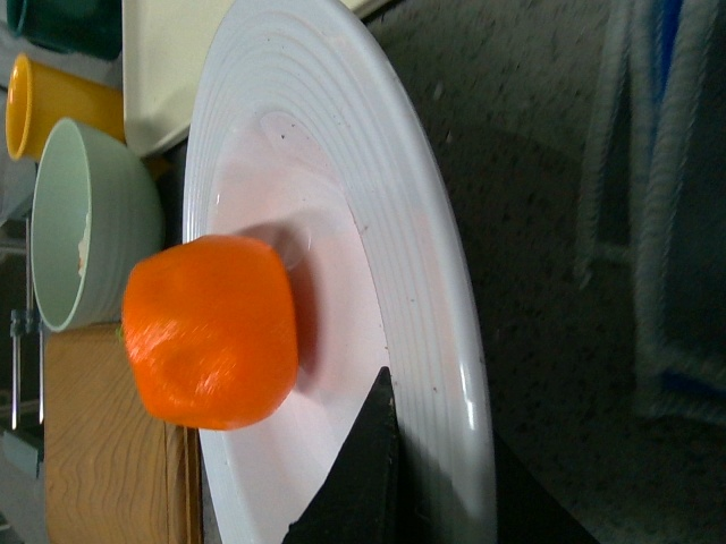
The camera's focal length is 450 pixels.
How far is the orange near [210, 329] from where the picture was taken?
14.5 centimeters

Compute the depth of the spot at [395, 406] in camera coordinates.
8.3 centimeters

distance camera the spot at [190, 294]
14.7 centimeters

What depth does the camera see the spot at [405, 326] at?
7.4 centimeters

